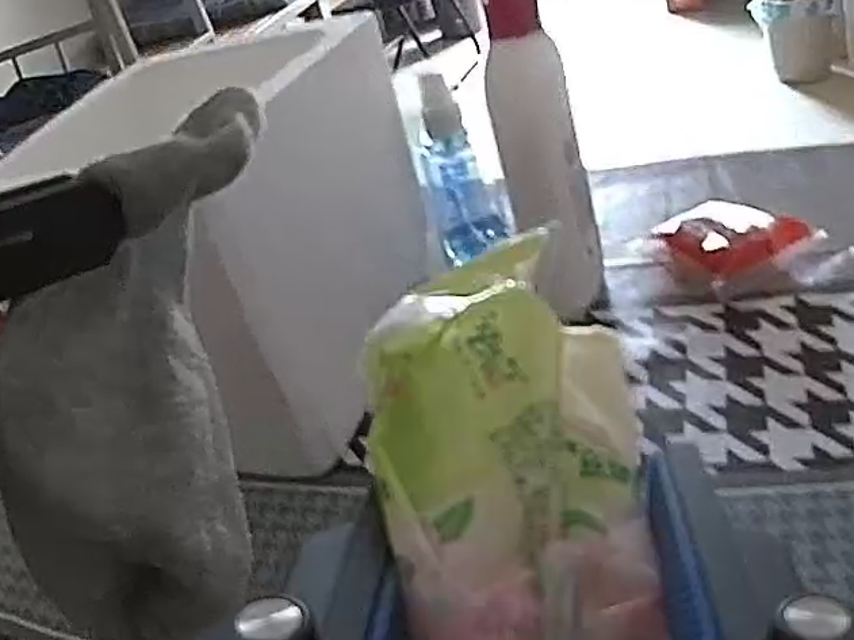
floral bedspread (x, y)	Not found
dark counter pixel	Dark counter not found
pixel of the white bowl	Can't see any white bowl
